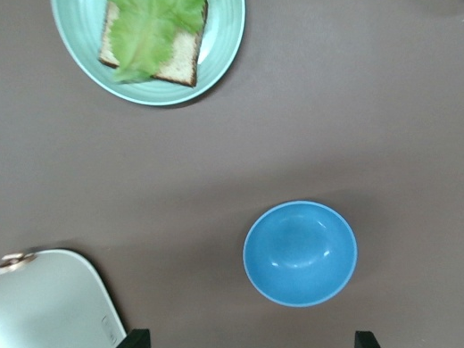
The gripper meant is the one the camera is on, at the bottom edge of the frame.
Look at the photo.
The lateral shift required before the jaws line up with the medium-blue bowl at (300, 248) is 4.1 centimetres to the right.
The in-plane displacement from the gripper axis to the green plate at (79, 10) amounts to 20.1 centimetres to the left and 25.7 centimetres up.
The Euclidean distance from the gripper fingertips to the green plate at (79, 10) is 39.8 centimetres.
